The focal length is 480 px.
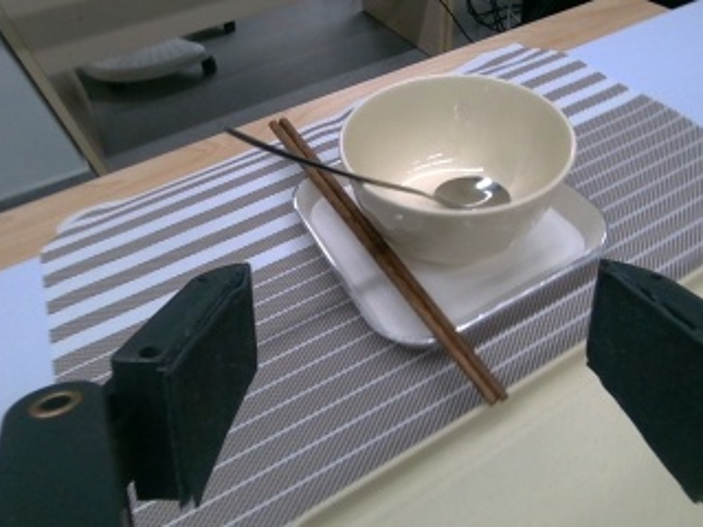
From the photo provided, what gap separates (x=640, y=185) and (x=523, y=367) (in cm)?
16.3

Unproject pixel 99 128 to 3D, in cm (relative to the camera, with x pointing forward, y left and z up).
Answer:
(159.2, 82.1, 44.2)

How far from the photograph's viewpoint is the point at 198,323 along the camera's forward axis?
0.253 feet

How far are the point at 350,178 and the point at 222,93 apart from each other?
159.5 centimetres

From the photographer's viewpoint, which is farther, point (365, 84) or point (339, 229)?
point (365, 84)

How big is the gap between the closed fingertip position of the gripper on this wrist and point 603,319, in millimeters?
41

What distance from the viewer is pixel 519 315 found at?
249 mm

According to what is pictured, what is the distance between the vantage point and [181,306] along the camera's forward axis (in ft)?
0.271

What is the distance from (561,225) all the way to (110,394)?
0.271m

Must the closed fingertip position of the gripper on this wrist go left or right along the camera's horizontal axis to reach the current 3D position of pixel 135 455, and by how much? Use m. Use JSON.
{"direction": "left", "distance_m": 0.046}

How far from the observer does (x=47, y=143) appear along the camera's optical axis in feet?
4.073

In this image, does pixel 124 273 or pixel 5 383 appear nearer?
pixel 5 383

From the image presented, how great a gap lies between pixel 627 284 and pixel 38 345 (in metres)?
0.299

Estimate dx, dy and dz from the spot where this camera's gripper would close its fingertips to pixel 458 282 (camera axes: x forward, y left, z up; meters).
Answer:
(0.151, -0.045, -0.003)

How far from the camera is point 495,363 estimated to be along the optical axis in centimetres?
23.3

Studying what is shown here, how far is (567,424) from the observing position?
0.207 m

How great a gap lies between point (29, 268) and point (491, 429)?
0.298m

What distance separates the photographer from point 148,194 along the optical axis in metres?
0.376

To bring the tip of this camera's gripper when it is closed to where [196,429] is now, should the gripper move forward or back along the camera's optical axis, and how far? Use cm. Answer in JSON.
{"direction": "back", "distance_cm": 3.9}

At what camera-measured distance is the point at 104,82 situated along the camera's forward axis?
1.787 metres

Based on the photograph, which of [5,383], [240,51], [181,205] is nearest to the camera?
[5,383]

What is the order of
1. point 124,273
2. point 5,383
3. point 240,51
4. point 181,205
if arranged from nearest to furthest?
point 5,383 → point 124,273 → point 181,205 → point 240,51

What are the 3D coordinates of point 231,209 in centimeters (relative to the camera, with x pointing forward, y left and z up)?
(33.0, 8.1, 3.7)

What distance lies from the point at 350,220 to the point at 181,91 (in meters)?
1.646

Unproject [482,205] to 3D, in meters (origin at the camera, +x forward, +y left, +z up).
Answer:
(0.281, -0.078, 0.035)

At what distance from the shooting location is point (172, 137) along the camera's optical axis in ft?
4.964
